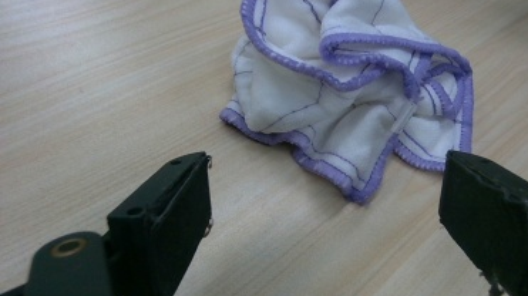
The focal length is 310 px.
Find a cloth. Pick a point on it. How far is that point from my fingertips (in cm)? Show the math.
Where the fingertips would meet: pixel (328, 165), depth ≈ 11.4 cm
Cloth: pixel (355, 90), depth ≈ 13.0 cm
Forward = object depth - fingertip depth = 13.0 - 11.4 = 1.6 cm
Right of the fingertips ≈ 1.3 cm
Down from the fingertips ≈ -3.1 cm
Distance = √(forward² + right² + down²) = √(1.6² + 1.3² + (-3.1)²) = 3.7 cm
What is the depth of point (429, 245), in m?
0.141
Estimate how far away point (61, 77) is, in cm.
15.8
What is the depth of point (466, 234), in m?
0.081
